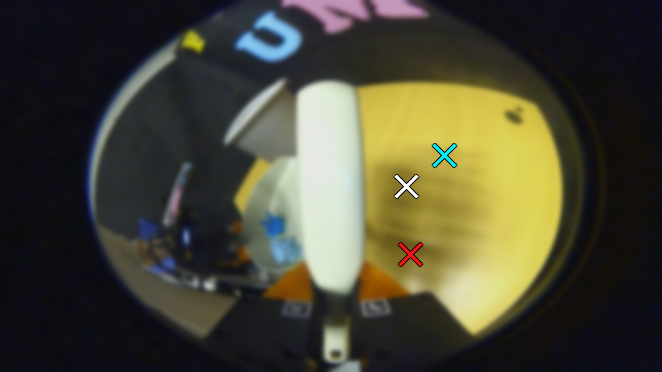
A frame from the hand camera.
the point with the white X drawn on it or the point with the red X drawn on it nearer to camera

The point with the red X drawn on it.

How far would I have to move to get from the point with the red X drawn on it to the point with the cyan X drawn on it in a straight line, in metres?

Around 0.155 metres.

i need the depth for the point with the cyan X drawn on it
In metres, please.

Around 0.186 metres.

